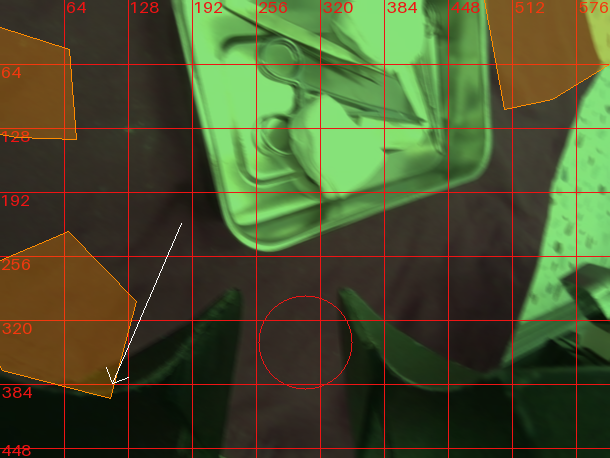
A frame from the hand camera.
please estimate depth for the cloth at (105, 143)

Around 20 centimeters

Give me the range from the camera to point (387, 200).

Around 27 centimeters

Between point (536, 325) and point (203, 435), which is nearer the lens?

Point (203, 435)

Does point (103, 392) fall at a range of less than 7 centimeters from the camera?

Yes

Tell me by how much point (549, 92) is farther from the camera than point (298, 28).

Around 18 centimeters

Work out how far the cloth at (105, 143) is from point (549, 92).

Around 47 centimeters

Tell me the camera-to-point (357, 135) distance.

Around 26 centimeters

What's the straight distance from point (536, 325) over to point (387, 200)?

Around 38 centimeters

